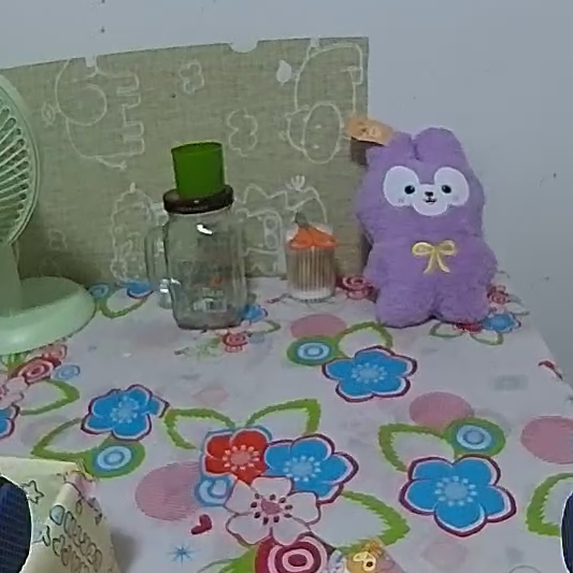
Operator: If the robot was trying to centre the purple plush bunny, did its aim overshoot to the left? Return JSON.
Robot: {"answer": "yes"}
Operator: Which way must the camera pan, left or right, for the purple plush bunny to leave the frame without ever passing the middle? Return JSON.
Robot: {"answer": "left"}
